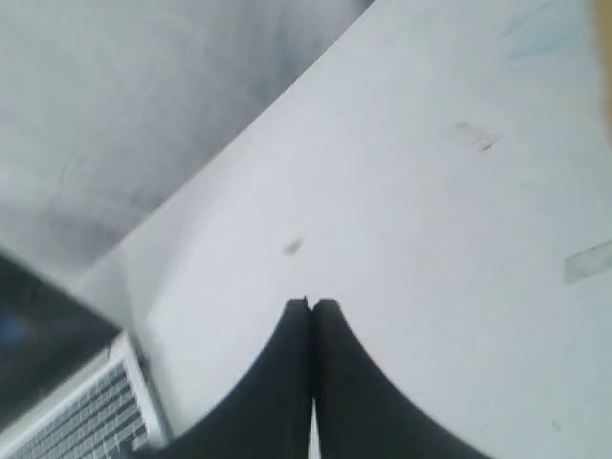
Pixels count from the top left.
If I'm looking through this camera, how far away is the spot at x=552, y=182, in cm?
~43 cm
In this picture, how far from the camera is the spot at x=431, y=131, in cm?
~51 cm
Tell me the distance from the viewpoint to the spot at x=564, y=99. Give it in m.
~0.45 m
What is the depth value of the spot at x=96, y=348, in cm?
~61 cm
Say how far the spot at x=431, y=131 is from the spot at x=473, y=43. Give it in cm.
~11 cm
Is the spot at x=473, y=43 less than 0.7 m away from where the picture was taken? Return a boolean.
true
